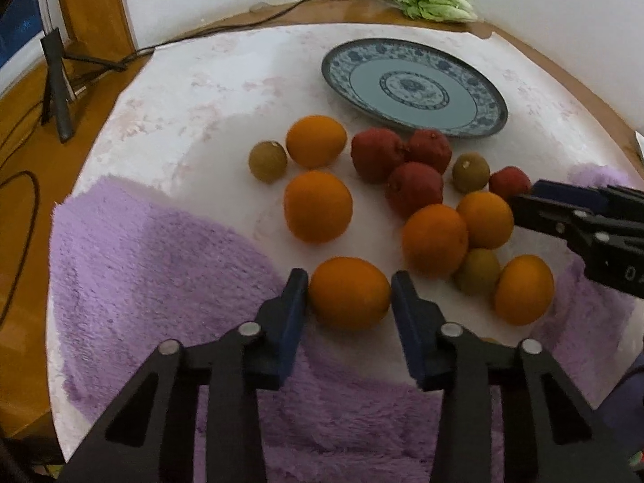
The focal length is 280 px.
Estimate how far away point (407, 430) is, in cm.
7.8
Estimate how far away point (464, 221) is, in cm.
13.2
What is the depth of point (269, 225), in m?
0.15
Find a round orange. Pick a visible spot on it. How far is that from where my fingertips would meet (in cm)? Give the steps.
Where the fingertips would meet: pixel (347, 277), depth ≈ 13.1 cm
Round orange: pixel (350, 293), depth ≈ 10.1 cm
Ahead = object depth - fingertip depth = 10.1 - 13.1 = -3.0 cm
Right of the fingertips ≈ 0.1 cm
Down from the fingertips ≈ -0.2 cm
Distance = √(ahead² + right² + down²) = √((-3.0)² + 0.1² + (-0.2)²) = 3.0 cm
